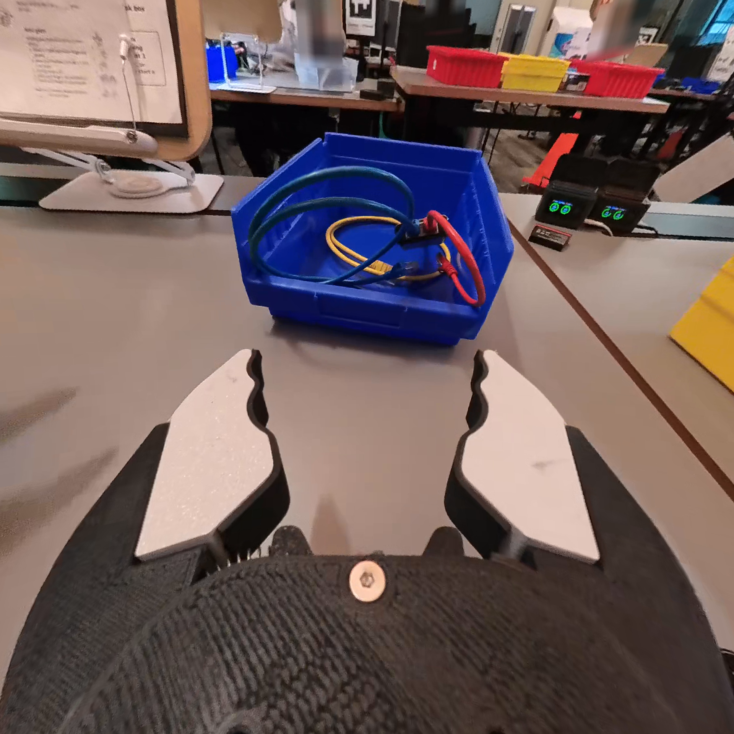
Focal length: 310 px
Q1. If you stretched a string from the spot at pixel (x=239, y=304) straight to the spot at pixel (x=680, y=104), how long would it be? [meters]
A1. 5.708 meters

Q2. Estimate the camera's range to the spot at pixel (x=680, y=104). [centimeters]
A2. 351.5 centimeters

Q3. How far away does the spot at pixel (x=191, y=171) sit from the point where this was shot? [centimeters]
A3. 49.7 centimeters

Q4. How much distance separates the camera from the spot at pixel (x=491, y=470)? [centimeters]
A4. 7.3 centimeters

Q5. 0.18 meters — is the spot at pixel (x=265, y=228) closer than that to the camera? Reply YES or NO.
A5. NO

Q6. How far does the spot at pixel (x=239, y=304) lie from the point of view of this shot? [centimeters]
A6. 32.0 centimeters

